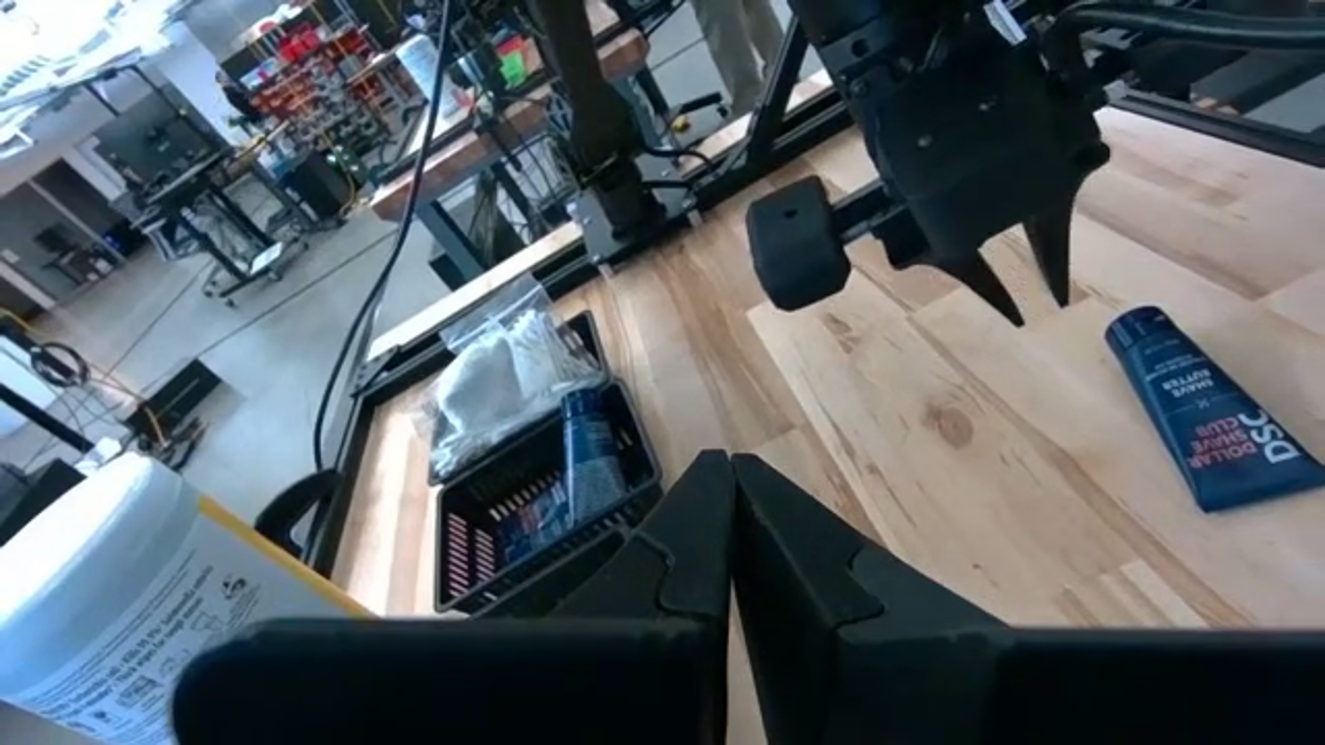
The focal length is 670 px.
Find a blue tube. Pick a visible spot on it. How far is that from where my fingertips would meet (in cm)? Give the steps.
Where the fingertips would meet: pixel (729, 495), depth ~ 11.0 cm
Blue tube: pixel (1245, 464), depth ~ 27.5 cm
Forward = object depth - fingertip depth = 27.5 - 11.0 = 16.5 cm
Right of the fingertips ~ 23.0 cm
Down from the fingertips ~ 1.7 cm
Straight-line distance = sqrt(forward**2 + right**2 + down**2) = sqrt(16.5**2 + 23.0**2 + 1.7**2) = 28.4 cm
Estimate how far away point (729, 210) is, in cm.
68.3
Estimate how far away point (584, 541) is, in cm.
37.3
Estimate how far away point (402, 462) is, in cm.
63.8
